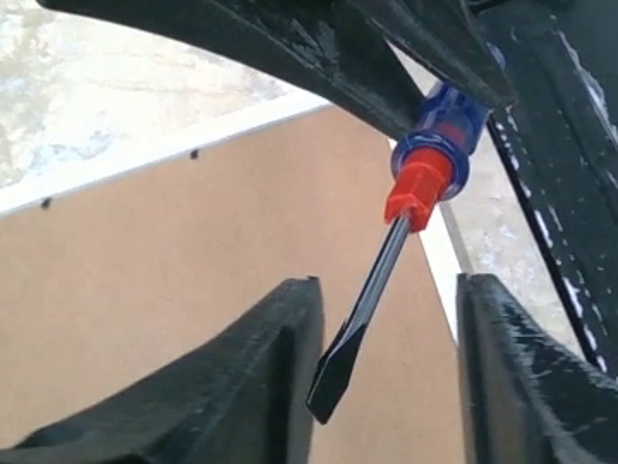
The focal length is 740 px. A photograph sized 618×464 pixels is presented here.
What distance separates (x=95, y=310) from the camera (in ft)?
1.49

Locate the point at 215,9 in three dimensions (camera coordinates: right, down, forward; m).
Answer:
(-0.024, -0.058, 0.193)

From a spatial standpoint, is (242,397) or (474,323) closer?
(242,397)

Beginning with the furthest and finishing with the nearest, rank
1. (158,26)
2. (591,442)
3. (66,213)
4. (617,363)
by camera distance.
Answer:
(66,213), (617,363), (158,26), (591,442)

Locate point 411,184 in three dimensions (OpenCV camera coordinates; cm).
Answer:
(2.5, -1.1, 17.5)

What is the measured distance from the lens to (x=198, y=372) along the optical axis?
0.10m

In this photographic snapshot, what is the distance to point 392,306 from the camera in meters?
0.41

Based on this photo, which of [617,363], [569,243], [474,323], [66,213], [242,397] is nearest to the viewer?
[242,397]

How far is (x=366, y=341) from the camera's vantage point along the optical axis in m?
0.40

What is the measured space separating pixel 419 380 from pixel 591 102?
7.67 inches

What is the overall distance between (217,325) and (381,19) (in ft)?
0.88

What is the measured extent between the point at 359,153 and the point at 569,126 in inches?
5.02

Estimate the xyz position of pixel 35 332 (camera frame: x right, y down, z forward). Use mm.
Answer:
(-153, 56, 457)

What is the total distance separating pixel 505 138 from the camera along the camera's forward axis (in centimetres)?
43.3

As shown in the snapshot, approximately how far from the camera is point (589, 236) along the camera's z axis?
394 mm

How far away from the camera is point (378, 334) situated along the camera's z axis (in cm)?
40.0

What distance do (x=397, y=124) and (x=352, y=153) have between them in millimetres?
236

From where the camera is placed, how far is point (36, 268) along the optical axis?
0.47m

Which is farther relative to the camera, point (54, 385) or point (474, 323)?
point (54, 385)

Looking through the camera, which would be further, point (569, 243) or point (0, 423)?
point (0, 423)

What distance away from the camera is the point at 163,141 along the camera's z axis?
486mm

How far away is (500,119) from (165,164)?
0.21 metres

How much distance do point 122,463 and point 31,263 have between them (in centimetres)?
43.7
